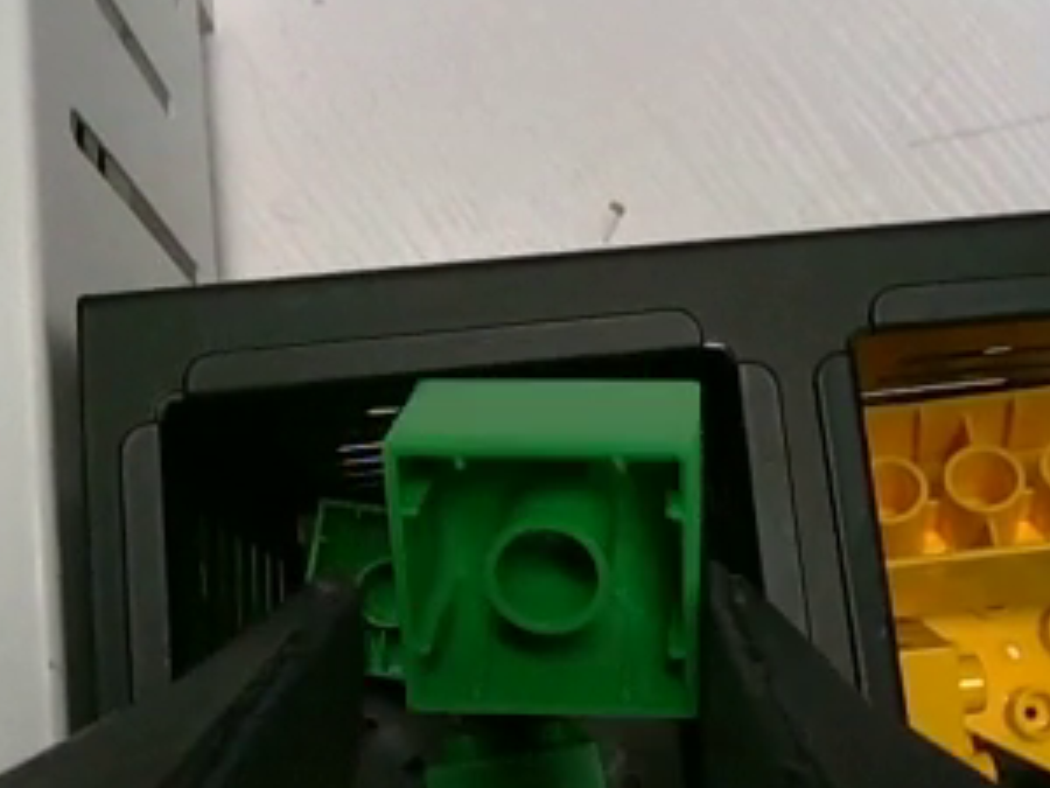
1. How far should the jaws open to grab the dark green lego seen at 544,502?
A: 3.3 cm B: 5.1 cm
A
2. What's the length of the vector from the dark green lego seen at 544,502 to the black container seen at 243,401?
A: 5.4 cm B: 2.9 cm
A
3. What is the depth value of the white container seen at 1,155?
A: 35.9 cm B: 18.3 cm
B
